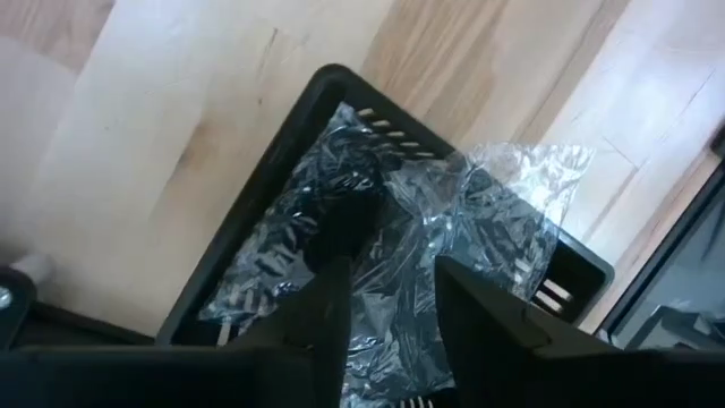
1. Should the TCP slide left or right to align with the black tray at (580,272)? Reply in plain English.
The side of the gripper that the black tray at (580,272) is on is the right.
2. How far does the TCP still need to travel forward to reach the level of the black tray at (580,272)? [cm] Reply in plain English.
The gripper's remaining advance to be level with the black tray at (580,272) is 4.8 centimetres.
